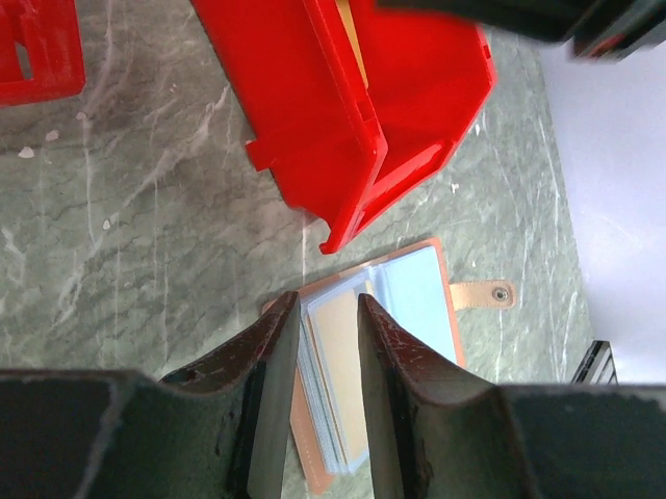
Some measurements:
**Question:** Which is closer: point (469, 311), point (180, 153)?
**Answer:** point (180, 153)

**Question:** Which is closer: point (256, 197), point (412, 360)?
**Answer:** point (412, 360)

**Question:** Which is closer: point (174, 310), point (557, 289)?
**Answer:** point (174, 310)

